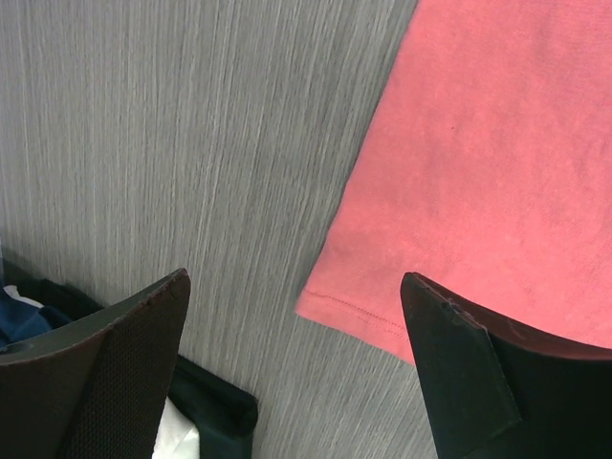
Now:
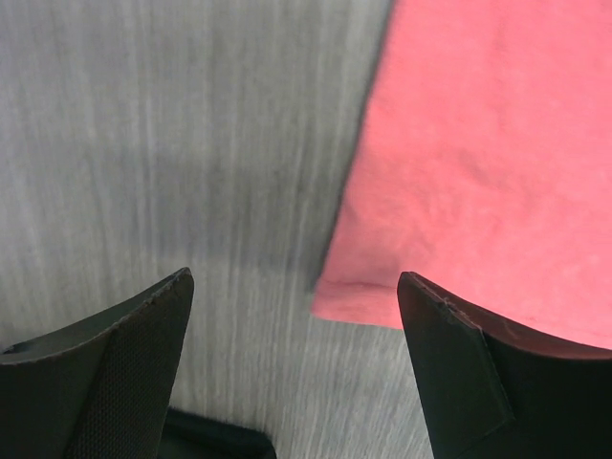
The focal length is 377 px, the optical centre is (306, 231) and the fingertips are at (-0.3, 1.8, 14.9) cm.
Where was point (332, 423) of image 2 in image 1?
[302, 399]
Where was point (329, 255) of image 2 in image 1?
[316, 266]
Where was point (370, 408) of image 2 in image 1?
[330, 394]
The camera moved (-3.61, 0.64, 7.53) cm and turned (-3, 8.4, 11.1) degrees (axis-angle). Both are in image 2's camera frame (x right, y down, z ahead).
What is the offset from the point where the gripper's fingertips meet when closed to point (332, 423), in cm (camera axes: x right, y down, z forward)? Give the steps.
In image 1: (302, 399)
Lens distortion: small
Corrected for the turn = (302, 399) rotated by (3, -8.4, -11.1) degrees = (278, 380)
Shift in x = 278 - 332 = -54 px
Pixels from centre = 278 - 306 = -28 px
Depth = (focal length * move right - pixels from centre * move ahead) / shift = (377 * (-3.61) - (-28) * 7.53) / (-54) = (-1360.97 - (-210.84)) / (-54) = -1150.13 / (-54) = 21.3 cm
Right of the camera = (x - centre x) * depth / focal length = (332 - 306) * 21.3 / 377 = 1.5 cm
Down from the camera = (y - centre y) * depth / focal length = (423 - 231) * 21.3 / 377 = 10.8 cm
From the fingertips = (right, down, depth) - fingertips = (1.5, 10.8, 21.3) - (-0.3, 1.8, 14.9) = (1.8, 9.0, 6.4) cm
If I closed now, would that point be between the fingertips? no
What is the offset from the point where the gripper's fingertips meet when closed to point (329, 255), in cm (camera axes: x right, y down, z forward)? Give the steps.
In image 1: (316, 266)
Lens distortion: small
Corrected for the turn = (316, 266) rotated by (3, -8.4, -11.1) degrees = (266, 249)
Shift in x = 266 - 329 = -63 px
Pixels from centre = 266 - 306 = -40 px
Depth = (focal length * move right - pixels from centre * move ahead) / shift = (377 * (-3.61) - (-40) * 7.53) / (-63) = (-1360.97 - (-301.2)) / (-63) = -1059.77 / (-63) = 16.8 cm
Right of the camera = (x - centre x) * depth / focal length = (329 - 306) * 16.8 / 377 = 1.0 cm
Down from the camera = (y - centre y) * depth / focal length = (255 - 231) * 16.8 / 377 = 1.1 cm
From the fingertips = (right, down, depth) - fingertips = (1.0, 1.1, 16.8) - (-0.3, 1.8, 14.9) = (1.3, -0.7, 1.9) cm
If I closed now, would that point be between the fingertips? no
